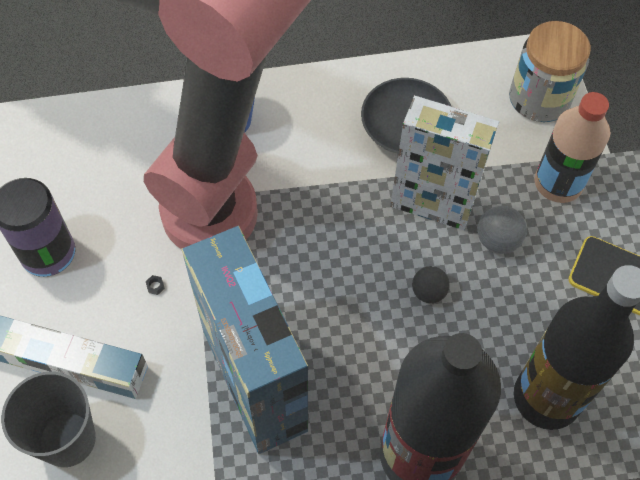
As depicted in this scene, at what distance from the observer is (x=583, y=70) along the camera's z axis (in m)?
1.132

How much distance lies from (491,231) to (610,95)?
114.1 cm

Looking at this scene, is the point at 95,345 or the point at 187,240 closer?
the point at 95,345

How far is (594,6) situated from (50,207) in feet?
5.245

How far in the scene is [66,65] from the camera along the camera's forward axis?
2103 mm

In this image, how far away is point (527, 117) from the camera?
1.201 meters

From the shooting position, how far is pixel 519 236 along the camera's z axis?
108.0 centimetres

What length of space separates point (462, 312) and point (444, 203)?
0.128 meters

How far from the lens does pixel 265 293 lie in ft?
2.830

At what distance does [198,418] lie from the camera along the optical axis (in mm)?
1023

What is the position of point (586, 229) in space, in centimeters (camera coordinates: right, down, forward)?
(32.3, -1.3, 113.6)

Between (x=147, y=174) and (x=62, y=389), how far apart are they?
0.243 m

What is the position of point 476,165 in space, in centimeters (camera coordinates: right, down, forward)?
(16.8, -8.0, 100.6)

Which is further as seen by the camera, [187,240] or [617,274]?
[187,240]

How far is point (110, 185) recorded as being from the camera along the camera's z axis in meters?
1.158

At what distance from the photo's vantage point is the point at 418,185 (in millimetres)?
1082

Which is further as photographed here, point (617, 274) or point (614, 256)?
point (614, 256)
